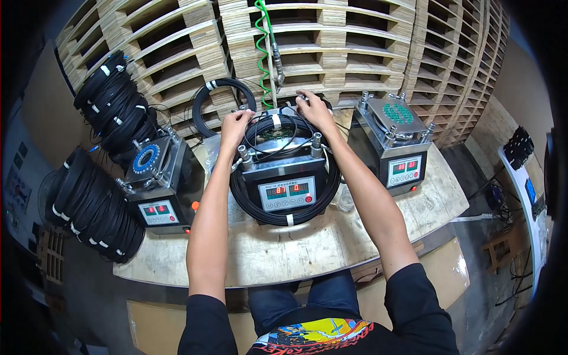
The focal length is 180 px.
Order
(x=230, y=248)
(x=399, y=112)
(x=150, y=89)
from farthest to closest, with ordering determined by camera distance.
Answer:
1. (x=150, y=89)
2. (x=230, y=248)
3. (x=399, y=112)

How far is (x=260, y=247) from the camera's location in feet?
1.807

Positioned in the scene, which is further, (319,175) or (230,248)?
(230,248)

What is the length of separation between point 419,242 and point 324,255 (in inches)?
44.45

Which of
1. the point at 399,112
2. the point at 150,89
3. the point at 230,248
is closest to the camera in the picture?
the point at 399,112

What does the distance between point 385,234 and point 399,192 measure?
0.411 meters

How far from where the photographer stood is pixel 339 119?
2.818ft

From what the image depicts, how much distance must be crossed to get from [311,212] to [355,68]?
82.2cm

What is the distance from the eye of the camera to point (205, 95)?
78.3 cm

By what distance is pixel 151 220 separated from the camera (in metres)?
0.492

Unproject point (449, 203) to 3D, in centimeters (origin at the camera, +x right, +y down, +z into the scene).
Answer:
(72.3, 12.4, 51.6)

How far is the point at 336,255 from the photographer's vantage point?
1.671ft

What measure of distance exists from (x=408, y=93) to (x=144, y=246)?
67.40 inches

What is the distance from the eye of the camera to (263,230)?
581mm

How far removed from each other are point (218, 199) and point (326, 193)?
27.8cm

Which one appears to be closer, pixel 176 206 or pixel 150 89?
pixel 176 206

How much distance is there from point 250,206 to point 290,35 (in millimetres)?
1060

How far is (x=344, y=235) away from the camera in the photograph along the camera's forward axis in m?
0.543

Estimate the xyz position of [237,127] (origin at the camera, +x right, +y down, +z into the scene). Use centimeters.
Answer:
(-10.1, -11.0, 40.5)

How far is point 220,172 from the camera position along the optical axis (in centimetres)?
35.3

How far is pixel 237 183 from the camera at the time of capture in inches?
17.71

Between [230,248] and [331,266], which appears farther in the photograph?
[230,248]

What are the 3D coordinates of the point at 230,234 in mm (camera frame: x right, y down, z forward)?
(-172, 203, 579)
